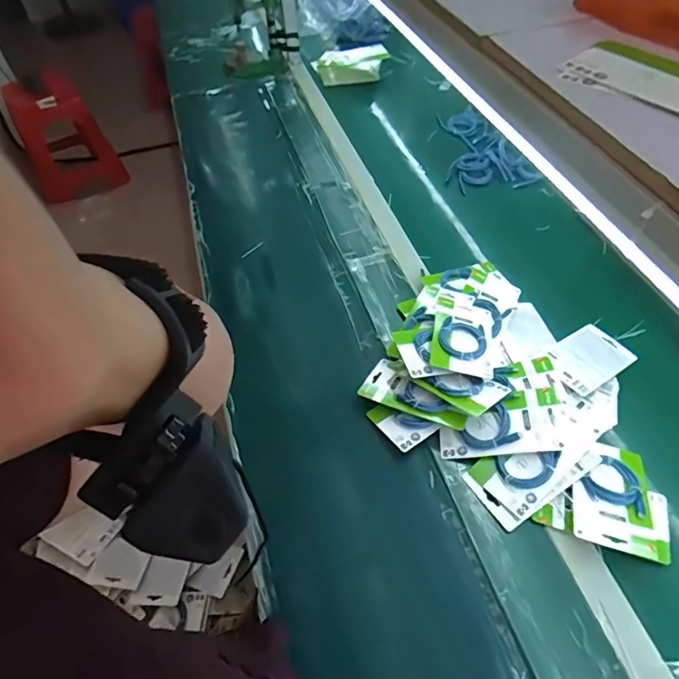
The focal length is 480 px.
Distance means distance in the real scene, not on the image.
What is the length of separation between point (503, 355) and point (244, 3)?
52.53 inches

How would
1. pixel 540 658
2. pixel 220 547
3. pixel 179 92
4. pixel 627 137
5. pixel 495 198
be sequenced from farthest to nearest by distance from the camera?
pixel 179 92 → pixel 495 198 → pixel 627 137 → pixel 540 658 → pixel 220 547

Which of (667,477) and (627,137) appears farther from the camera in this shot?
(667,477)

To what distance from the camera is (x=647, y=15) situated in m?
0.62

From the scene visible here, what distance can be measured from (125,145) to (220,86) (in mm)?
1159

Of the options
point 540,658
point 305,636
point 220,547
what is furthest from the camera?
point 305,636

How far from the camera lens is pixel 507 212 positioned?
1116 millimetres

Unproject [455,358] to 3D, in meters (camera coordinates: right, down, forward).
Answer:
(0.183, 0.030, 0.763)

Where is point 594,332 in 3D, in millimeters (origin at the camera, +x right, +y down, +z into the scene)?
(452, -12, 858)

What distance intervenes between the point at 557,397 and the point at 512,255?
44.7cm

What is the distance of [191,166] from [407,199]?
570 mm

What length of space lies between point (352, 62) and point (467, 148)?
533 millimetres

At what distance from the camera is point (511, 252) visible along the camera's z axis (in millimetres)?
1077

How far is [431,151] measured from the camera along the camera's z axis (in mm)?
1272

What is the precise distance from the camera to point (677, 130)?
0.63m

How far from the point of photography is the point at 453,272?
0.94 metres

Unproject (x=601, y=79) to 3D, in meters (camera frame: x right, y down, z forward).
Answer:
(0.288, -0.286, 0.531)

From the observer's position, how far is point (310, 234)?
1.02 m

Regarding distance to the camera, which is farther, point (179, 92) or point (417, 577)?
point (179, 92)

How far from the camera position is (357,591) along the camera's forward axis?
0.74 meters

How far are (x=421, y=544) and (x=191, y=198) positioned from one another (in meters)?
0.91

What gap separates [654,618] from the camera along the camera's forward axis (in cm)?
63.7

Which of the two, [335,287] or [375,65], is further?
[375,65]
